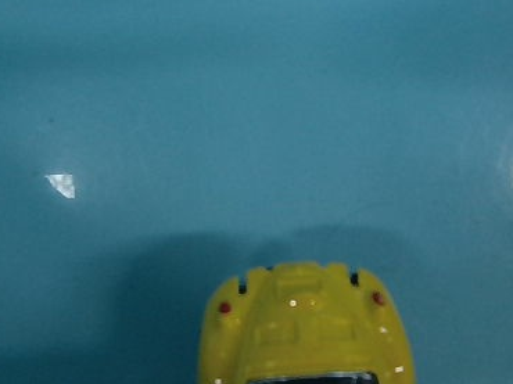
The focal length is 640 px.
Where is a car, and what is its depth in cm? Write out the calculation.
Location: (307, 376)
Edge pixels: (198, 369), (413, 369)
Apparent size = 413 - 198 = 215 px
Actual size ≈ 4.6 cm
Depth = focal length × actual size / apparent size = 640 × 4.6 / 215 = 13.7 cm
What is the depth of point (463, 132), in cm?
18.0
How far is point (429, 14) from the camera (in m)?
0.178
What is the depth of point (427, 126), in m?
0.179
